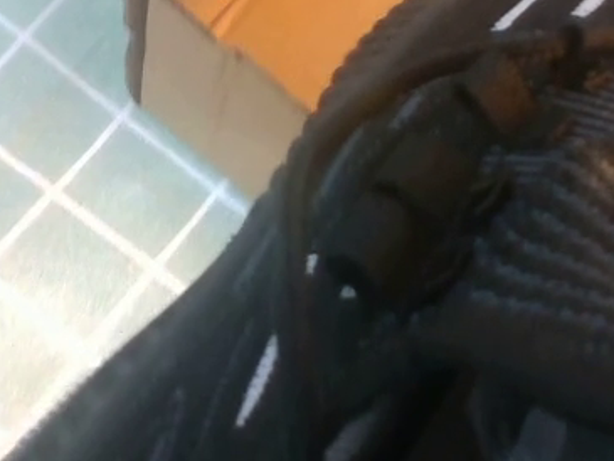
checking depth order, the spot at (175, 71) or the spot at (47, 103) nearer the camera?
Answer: the spot at (175, 71)
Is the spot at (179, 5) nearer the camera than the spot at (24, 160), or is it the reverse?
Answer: the spot at (179, 5)
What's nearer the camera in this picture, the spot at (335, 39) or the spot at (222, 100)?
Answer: the spot at (222, 100)
